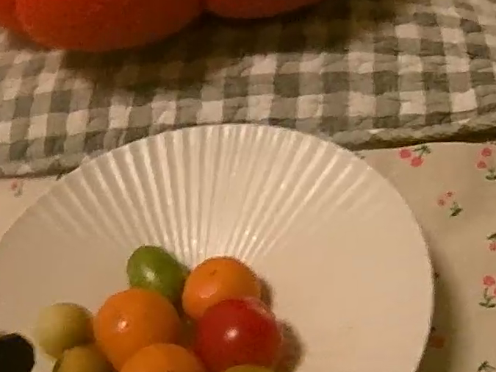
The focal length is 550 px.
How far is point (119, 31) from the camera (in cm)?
30.1
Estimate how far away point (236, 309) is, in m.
0.210
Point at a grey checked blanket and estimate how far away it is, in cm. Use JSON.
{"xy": [425, 54], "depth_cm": 33.2}
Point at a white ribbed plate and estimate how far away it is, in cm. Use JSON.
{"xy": [331, 236], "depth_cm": 25.4}
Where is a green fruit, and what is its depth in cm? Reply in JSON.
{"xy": [151, 269], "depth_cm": 24.6}
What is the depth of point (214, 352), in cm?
20.6
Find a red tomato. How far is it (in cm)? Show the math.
Position in the image: (237, 329)
Endpoints: (196, 340), (279, 329)
Size in pixels = sqrt((279 - 196)**2 + (340 - 329)**2) = 84 px
Actual size ~ 3.4 cm
Depth = focal length * actual size / size in pixels = 550 * 3.4 / 84 = 22.3 cm
